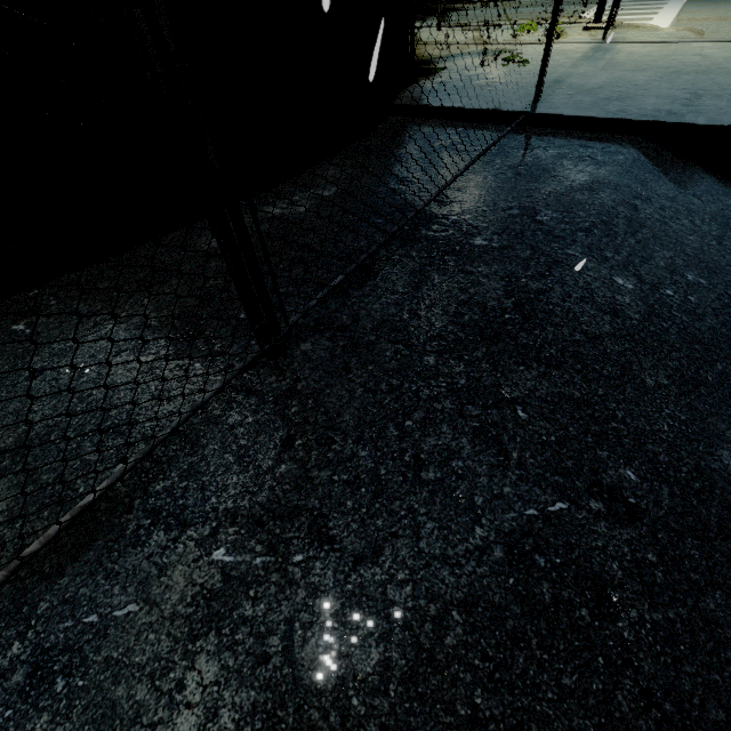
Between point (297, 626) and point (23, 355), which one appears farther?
point (23, 355)

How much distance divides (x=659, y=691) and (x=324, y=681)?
42.0 inches

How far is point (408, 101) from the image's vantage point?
5262mm

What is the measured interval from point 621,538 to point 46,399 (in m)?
2.87

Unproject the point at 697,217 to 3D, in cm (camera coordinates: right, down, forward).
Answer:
(293, -130, 322)

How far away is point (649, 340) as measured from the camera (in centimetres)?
220

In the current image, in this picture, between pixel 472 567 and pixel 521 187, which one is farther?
pixel 521 187

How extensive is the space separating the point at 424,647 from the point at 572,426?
3.83ft

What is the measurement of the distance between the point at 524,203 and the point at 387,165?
1633 mm

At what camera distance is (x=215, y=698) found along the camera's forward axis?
1111mm

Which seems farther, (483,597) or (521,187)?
(521,187)

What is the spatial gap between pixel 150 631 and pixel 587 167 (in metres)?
4.68

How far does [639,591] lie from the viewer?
1333 mm

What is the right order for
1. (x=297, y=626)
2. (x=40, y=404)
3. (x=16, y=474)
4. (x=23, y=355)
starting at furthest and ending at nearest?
(x=23, y=355)
(x=40, y=404)
(x=16, y=474)
(x=297, y=626)

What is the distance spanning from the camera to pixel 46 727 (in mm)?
1096

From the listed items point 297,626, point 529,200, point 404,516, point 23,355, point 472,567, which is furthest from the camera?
point 529,200

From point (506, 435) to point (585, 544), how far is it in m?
0.49

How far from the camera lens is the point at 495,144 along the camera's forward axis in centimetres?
395

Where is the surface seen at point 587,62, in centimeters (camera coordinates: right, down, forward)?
(372, -508, 612)

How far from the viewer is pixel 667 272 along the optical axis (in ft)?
8.69

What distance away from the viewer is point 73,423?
1881 mm

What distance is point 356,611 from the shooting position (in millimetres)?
1234

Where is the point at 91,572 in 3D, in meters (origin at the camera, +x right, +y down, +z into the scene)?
(-1.03, 0.78, 1.38)
